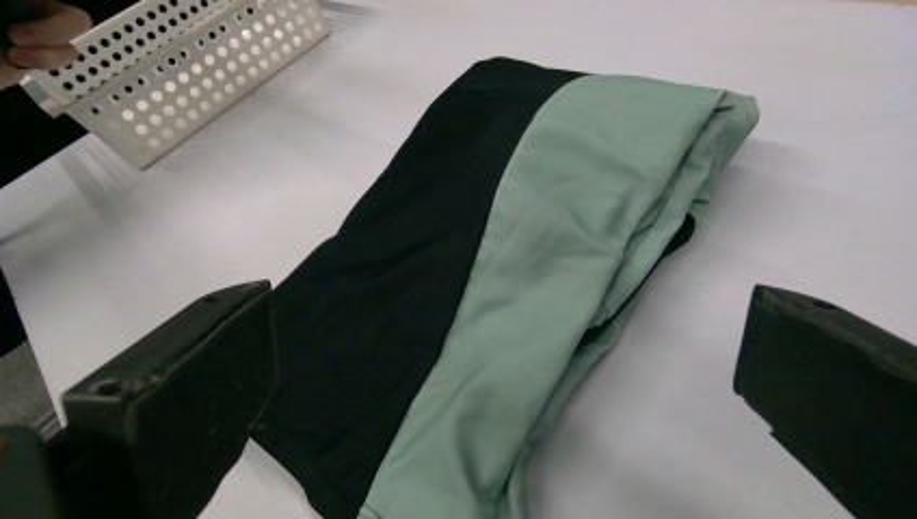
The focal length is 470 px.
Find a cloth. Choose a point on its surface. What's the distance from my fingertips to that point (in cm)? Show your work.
Where the fingertips would meet: pixel (495, 286), depth ≈ 11.2 cm
Cloth: pixel (453, 310), depth ≈ 19.6 cm
Forward = object depth - fingertip depth = 19.6 - 11.2 = 8.4 cm
Right of the fingertips ≈ -1.1 cm
Down from the fingertips ≈ 1.5 cm
Total distance = sqrt(forward^2 + right^2 + down^2) = sqrt(8.4^2 + (-1.1)^2 + 1.5^2) = 8.6 cm
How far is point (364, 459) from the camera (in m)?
0.180
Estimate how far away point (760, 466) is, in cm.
16.6
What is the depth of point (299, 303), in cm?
22.8
